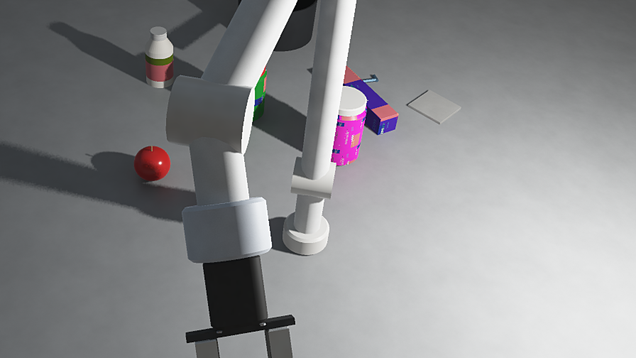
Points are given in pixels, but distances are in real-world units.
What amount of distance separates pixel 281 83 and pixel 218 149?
37.39 inches

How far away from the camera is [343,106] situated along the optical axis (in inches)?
49.61

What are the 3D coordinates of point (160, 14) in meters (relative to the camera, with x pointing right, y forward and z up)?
(-0.350, 1.657, 0.364)

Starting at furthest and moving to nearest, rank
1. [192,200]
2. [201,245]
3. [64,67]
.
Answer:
[64,67] > [192,200] > [201,245]

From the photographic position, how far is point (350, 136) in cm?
129.1

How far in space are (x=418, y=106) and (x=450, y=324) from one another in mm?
532

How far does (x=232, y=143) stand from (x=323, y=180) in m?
0.508

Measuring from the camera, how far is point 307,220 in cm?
113.7

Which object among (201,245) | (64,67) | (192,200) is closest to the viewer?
(201,245)

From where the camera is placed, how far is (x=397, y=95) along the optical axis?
1.525 m

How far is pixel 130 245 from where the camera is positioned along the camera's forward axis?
114.6 cm

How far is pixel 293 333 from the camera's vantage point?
1.057m

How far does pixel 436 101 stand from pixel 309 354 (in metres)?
0.675

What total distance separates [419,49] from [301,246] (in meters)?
0.695

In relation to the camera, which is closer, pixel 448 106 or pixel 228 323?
pixel 228 323

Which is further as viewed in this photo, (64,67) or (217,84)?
(64,67)

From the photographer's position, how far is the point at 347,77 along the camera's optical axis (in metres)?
1.483

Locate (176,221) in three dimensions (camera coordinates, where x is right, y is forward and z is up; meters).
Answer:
(-0.226, 1.194, -0.067)

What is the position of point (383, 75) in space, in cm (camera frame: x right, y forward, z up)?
(13.8, 157.4, 21.7)

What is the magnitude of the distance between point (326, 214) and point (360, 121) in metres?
0.172

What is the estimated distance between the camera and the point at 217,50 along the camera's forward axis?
607 millimetres

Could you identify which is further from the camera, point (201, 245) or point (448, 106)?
point (448, 106)

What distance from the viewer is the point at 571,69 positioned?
167.9 centimetres
